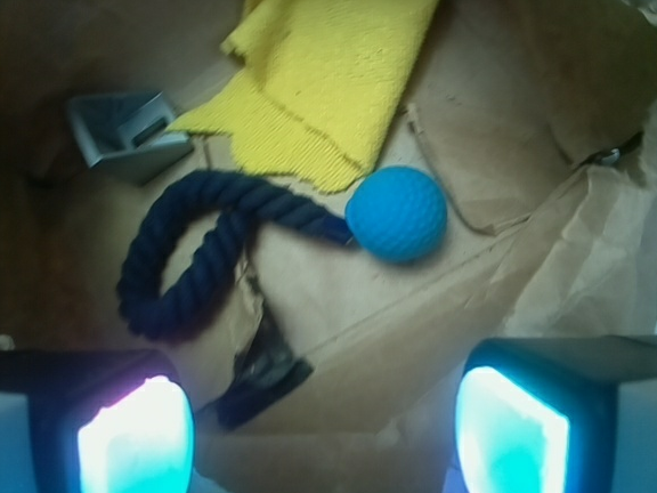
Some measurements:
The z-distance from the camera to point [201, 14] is 19 centimeters.
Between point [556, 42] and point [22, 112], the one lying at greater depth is point [22, 112].
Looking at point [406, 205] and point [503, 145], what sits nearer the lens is point [406, 205].
